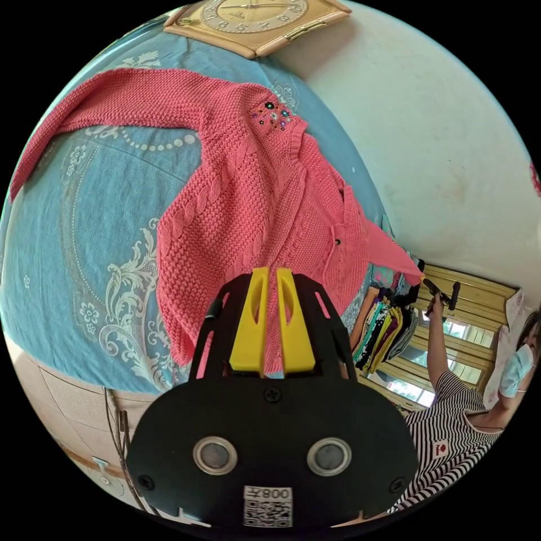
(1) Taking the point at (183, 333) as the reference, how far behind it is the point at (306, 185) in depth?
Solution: ~144 mm.
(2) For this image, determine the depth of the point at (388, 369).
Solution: ~1396 mm.
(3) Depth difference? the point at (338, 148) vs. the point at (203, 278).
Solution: ~190 mm.
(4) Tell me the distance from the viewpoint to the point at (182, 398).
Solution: ~43 mm.
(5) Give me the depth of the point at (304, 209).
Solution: ~411 mm.
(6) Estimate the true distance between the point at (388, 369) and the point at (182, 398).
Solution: ~2237 mm.
